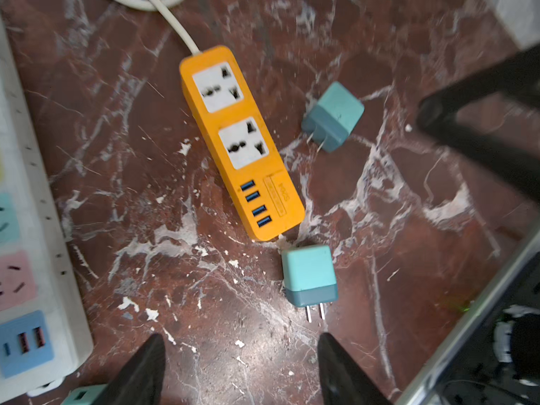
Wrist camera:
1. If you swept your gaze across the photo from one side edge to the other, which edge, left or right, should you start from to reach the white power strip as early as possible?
left
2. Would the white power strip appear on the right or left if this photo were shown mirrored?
right
